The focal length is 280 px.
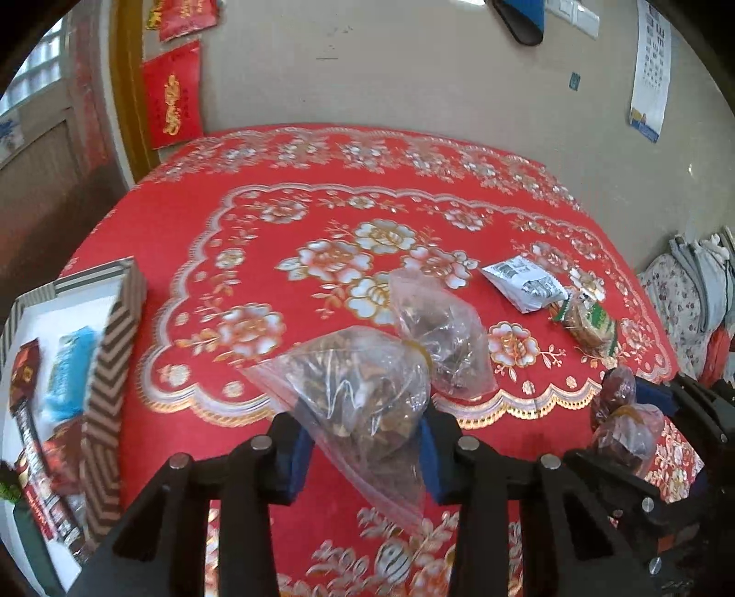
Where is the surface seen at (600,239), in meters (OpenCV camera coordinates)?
(0.397, -0.128, 0.335)

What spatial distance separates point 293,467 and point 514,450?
147 mm

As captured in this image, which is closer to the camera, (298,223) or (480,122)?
(298,223)

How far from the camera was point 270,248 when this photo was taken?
236 millimetres

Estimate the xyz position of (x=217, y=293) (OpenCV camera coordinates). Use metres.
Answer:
(-0.115, -0.018, 0.202)

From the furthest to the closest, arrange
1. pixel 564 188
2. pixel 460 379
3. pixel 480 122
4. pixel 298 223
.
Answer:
1. pixel 480 122
2. pixel 564 188
3. pixel 298 223
4. pixel 460 379

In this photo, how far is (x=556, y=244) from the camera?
29.7cm

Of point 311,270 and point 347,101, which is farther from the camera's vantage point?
point 347,101

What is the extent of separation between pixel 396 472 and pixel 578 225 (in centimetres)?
47.7

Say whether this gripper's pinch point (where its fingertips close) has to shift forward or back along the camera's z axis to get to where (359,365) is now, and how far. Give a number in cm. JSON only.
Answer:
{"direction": "back", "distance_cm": 2.9}

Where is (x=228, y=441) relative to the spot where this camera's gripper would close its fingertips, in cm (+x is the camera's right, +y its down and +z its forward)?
(-7.8, 3.8, 0.8)

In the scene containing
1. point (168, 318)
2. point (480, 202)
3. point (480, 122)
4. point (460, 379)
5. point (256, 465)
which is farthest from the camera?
point (480, 122)

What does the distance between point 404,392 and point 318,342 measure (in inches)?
1.52

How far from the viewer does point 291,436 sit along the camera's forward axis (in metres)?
0.082

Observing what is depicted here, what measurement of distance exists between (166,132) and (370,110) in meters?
0.490

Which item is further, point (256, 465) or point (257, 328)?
point (257, 328)

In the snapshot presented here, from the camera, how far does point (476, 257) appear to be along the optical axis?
0.843ft

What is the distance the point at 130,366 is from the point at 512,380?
11.04 inches

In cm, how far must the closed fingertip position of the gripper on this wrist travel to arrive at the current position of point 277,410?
5.9

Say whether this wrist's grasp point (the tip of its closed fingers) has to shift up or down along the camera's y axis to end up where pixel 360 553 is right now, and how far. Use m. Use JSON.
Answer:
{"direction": "down", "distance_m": 0.089}

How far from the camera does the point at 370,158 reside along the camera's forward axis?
38.0 centimetres

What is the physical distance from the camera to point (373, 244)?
0.826 ft

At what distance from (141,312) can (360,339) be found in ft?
0.650

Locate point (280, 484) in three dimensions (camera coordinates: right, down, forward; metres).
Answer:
(-0.023, 0.046, 0.066)

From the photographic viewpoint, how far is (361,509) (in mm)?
125

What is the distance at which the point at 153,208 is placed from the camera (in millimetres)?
276

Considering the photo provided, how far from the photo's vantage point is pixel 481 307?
0.714 feet
